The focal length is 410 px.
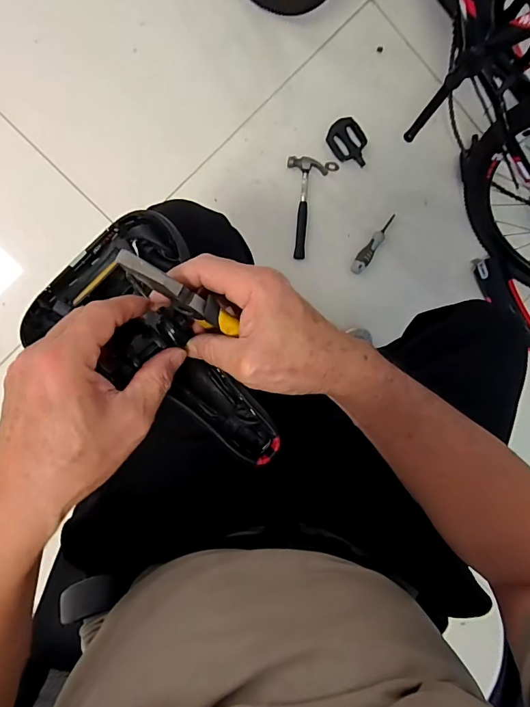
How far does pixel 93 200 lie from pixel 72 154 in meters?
0.104

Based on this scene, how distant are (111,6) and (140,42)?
0.320 feet

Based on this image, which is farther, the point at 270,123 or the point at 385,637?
the point at 270,123

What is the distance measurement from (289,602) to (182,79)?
1.030 meters

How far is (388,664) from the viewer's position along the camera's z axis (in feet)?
0.875

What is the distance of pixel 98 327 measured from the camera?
0.255 meters

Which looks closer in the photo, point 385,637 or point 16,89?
point 385,637

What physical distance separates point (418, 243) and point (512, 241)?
225mm

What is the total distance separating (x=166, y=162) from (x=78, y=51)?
283mm

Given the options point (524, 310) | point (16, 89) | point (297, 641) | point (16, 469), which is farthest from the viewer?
point (524, 310)

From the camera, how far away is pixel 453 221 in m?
1.034

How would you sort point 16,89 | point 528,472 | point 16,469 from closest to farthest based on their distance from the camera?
point 16,469
point 528,472
point 16,89

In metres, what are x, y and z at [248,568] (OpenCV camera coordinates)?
(-0.013, 0.160, 0.307)

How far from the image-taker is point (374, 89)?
0.943 m

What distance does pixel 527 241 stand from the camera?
953 millimetres

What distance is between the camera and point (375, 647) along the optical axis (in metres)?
0.273

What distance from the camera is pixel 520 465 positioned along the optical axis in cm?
29.9

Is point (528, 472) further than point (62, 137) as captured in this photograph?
No

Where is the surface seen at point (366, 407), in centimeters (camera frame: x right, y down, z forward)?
(7.3, 3.9, 29.5)

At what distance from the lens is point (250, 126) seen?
3.068 ft

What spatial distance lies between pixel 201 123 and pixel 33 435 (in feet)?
2.927

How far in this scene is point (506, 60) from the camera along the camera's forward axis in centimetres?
67.8

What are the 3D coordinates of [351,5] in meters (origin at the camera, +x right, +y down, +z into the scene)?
(0.199, -0.798, 0.945)
